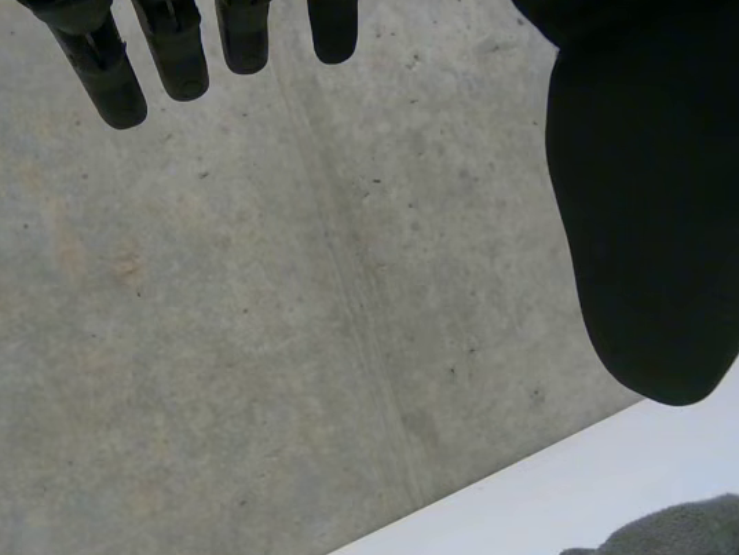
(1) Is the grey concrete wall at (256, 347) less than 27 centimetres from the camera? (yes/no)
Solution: no
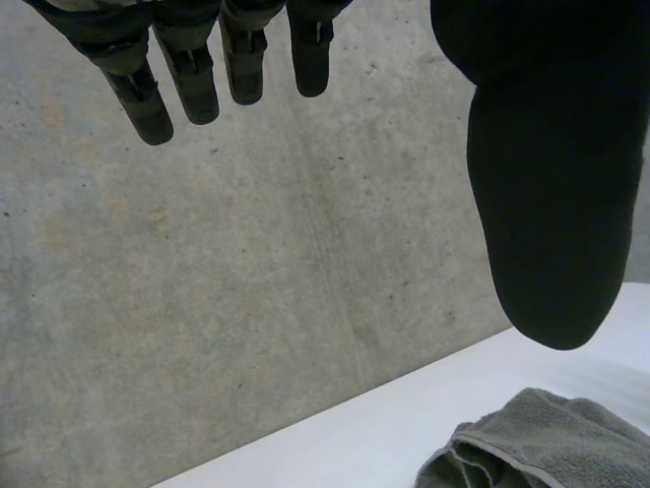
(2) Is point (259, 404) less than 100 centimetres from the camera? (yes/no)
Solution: yes
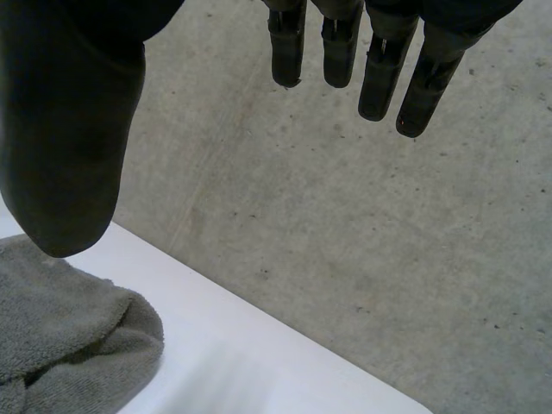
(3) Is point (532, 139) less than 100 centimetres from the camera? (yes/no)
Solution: yes
